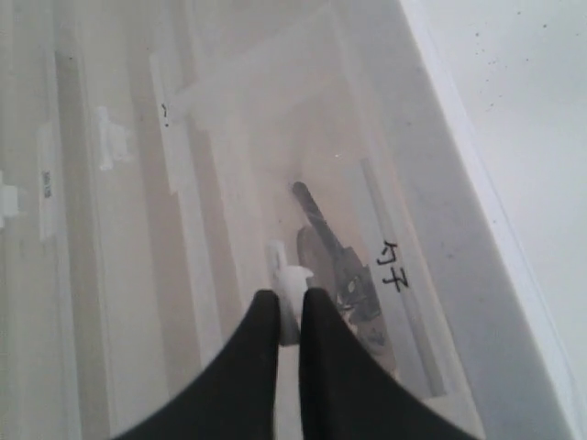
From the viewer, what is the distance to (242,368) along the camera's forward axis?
7.9 centimetres

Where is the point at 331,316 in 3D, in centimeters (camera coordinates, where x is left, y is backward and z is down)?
(-0.9, -10.0, 2.6)

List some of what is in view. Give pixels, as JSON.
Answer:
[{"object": "keys", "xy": [333, 260]}, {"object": "marked label", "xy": [392, 266]}]

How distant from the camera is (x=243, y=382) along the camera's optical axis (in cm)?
7.4

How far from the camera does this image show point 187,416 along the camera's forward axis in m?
0.064

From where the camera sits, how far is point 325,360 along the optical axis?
0.081 metres

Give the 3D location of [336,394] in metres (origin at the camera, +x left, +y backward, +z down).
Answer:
(-0.007, -0.071, 0.030)

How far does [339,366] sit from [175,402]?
2.8 centimetres

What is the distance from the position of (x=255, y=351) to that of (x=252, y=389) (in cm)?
1.3

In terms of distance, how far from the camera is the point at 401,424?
62 mm

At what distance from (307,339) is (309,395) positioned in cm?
2.2

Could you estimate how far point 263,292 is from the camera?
0.113 m

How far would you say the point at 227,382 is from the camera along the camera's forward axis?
0.074 metres

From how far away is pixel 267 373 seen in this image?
0.078 m
